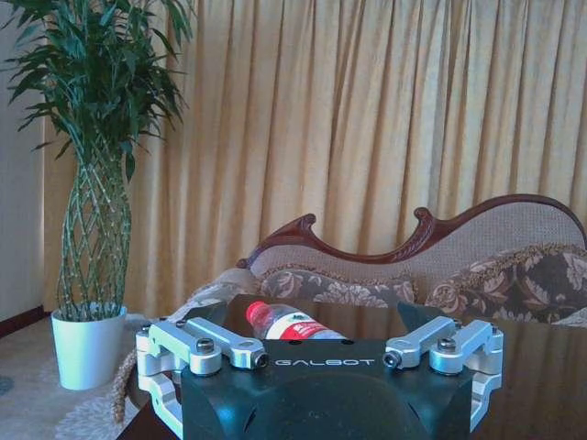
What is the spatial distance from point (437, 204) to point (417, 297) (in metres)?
0.893

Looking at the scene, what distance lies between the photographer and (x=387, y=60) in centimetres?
224.0

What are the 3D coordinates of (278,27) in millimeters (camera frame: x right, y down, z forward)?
(-103, -1242, 2252)

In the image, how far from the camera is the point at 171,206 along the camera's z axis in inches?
93.31

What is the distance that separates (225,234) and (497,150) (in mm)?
1826

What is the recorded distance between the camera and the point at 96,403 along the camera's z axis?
62.81 inches

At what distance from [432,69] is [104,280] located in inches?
88.50

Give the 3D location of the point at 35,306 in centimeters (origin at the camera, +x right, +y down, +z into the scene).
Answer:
(-173.4, 54.6, 239.5)

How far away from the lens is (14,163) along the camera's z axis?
216.1 centimetres

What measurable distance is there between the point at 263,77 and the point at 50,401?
80.85 inches

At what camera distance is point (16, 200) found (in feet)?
7.203

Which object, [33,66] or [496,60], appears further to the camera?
[496,60]

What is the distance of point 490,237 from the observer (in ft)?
5.594

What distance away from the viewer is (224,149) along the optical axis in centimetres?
232.9

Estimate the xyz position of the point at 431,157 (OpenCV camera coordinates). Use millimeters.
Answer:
(844, -419, 2226)

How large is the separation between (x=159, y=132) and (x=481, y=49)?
2.047m

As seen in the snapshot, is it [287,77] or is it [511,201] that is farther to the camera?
[287,77]

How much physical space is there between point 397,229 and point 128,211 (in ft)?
5.128

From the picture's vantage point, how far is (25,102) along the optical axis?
217.3 cm

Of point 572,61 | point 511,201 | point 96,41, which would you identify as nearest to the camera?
point 96,41

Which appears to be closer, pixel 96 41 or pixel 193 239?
pixel 96 41

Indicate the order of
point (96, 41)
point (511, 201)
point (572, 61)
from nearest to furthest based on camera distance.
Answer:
point (96, 41) < point (511, 201) < point (572, 61)

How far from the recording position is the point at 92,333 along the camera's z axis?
1666 mm
